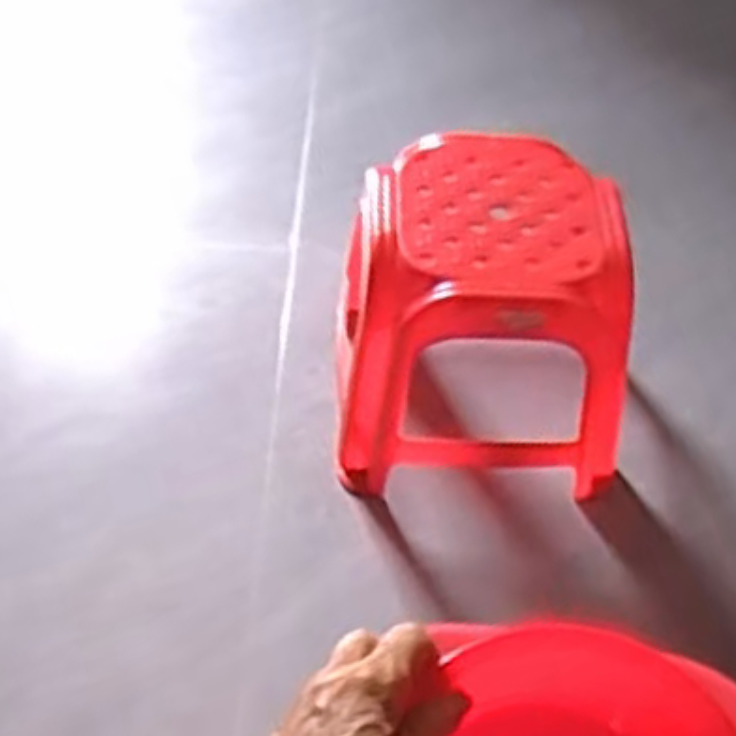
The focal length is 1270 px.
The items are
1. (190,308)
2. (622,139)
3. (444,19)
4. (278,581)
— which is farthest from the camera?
(444,19)

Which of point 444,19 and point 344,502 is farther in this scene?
point 444,19

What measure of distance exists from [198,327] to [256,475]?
22.1 centimetres

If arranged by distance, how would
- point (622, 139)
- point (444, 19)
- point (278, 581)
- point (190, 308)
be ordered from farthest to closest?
point (444, 19), point (622, 139), point (190, 308), point (278, 581)

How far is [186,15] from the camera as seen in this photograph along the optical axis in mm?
1921

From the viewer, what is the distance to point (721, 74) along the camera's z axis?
1.908 m

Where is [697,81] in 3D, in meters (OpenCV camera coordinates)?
(0.503, -0.438, 1.886)

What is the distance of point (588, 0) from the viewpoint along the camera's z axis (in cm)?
202.8

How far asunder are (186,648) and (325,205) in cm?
64.7

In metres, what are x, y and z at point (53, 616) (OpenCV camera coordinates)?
(-0.285, 0.226, 1.199)

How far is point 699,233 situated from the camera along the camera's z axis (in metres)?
1.639

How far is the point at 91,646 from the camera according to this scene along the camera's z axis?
120.0cm

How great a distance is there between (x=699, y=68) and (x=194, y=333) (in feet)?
3.087

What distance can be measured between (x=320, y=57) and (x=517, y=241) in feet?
2.600

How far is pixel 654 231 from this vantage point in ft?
5.333

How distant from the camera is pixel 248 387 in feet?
4.599

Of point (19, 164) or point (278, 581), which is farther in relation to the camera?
point (19, 164)

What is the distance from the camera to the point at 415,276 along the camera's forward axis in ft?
3.829

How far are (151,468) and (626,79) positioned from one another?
97.8 cm

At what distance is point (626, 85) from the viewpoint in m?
1.869

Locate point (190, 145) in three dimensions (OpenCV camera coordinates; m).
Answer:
(-0.231, -0.294, 1.689)
